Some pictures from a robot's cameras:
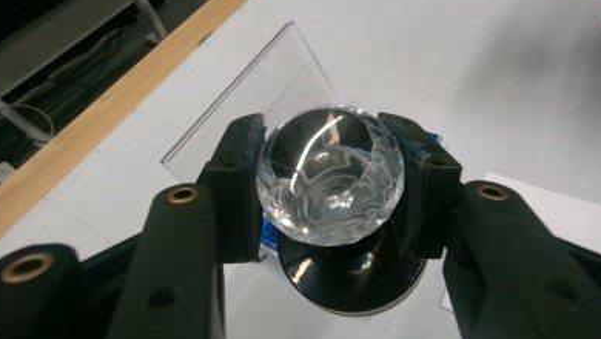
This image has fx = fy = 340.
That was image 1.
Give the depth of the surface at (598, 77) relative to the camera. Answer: ~27.0 cm
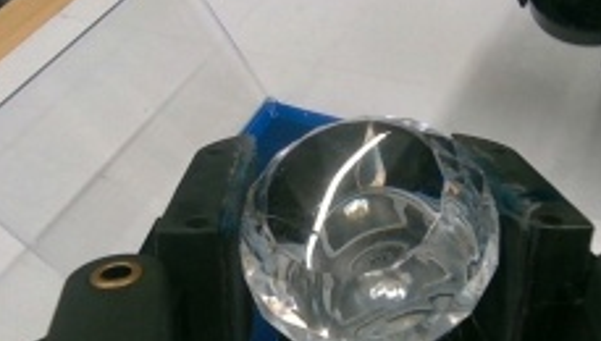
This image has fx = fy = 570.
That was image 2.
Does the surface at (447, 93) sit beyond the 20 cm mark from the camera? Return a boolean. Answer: true
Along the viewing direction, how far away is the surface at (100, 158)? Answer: ~24.9 cm
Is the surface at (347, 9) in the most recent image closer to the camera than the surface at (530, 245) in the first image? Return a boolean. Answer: false
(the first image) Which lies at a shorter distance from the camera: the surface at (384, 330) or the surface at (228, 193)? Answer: the surface at (228, 193)
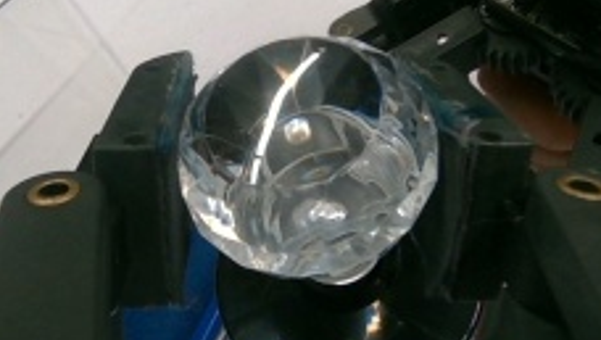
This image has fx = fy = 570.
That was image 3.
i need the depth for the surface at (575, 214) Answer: ~7.1 cm
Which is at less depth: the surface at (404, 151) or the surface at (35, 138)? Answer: the surface at (404, 151)
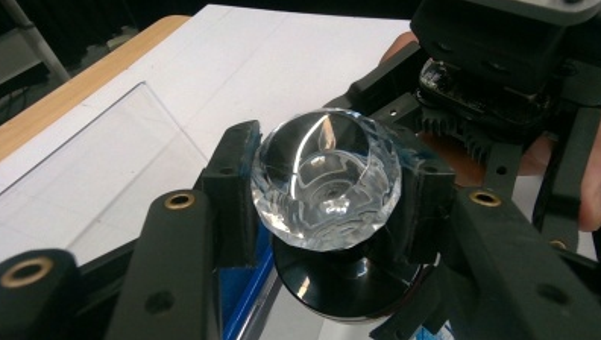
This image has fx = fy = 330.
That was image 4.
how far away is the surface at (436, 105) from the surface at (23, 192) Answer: ~20.7 cm
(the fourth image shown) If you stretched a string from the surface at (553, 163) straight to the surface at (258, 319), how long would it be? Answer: ~17.0 cm
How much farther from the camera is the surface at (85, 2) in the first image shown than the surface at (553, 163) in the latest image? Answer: 131.7 cm
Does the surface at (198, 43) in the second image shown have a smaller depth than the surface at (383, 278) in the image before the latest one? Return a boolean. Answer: false
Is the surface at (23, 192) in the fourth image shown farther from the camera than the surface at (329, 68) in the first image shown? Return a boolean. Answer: false
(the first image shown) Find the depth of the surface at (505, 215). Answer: ~6.8 cm
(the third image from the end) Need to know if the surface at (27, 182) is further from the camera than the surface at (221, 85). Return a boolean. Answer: false
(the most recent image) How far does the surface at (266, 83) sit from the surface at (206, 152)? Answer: ~12.2 cm
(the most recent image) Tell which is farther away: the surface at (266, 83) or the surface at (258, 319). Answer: the surface at (266, 83)
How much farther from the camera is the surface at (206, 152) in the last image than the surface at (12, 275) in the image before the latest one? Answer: 24.4 cm
